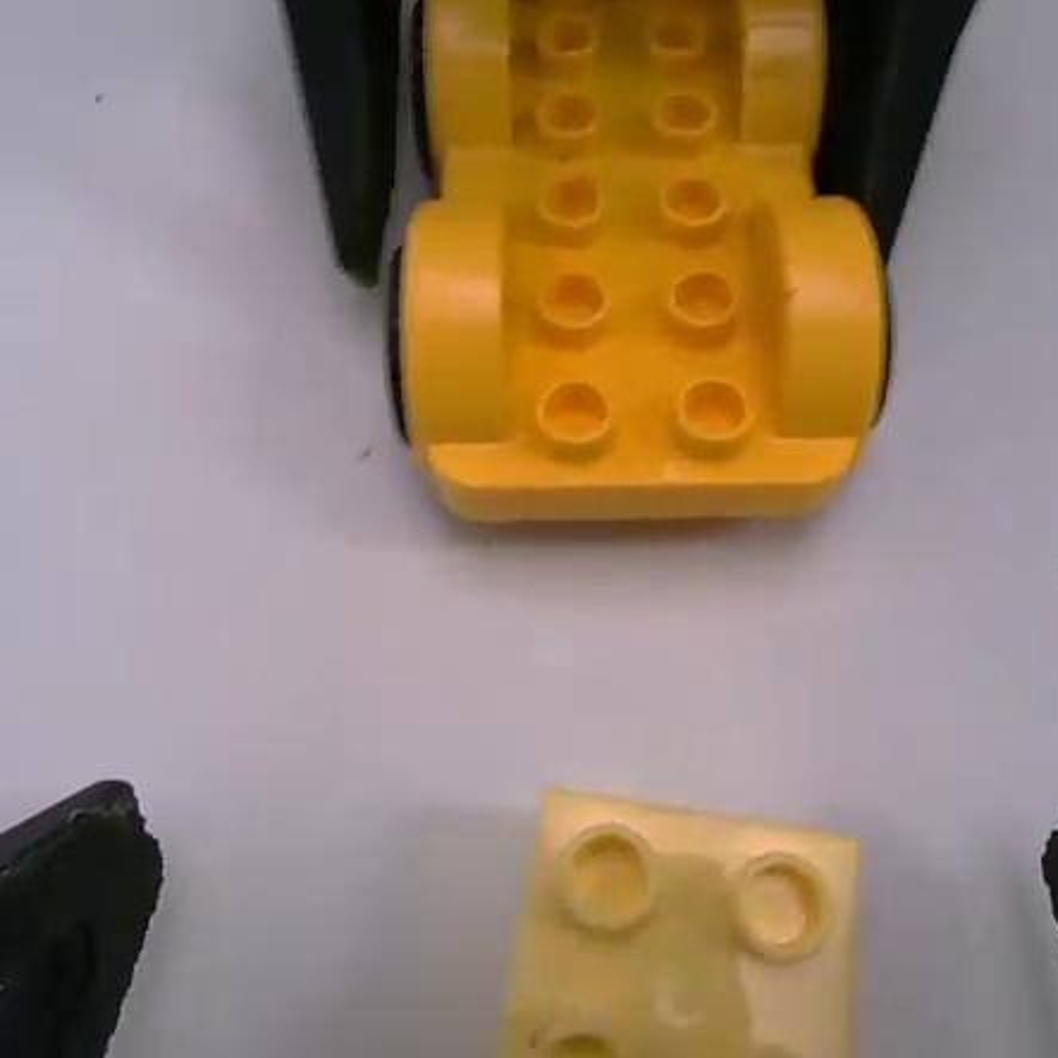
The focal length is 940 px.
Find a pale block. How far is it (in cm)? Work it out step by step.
Location: (681, 937)
Opposite edges: (515, 928), (856, 937)
Size in pixels = sqrt((856 - 515)^2 + (937 - 928)^2) = 341 px
Real size ≈ 3.3 cm
Distance from the camera = focal length * real size / size in pixels = 940 * 3.3 / 341 = 9.1 cm
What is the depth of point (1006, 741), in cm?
11.7
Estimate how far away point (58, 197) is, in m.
0.152
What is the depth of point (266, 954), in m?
0.104
